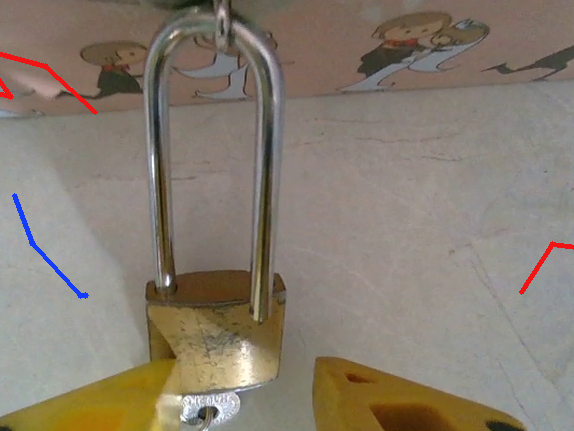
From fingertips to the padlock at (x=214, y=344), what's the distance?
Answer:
About 1.2 centimetres.
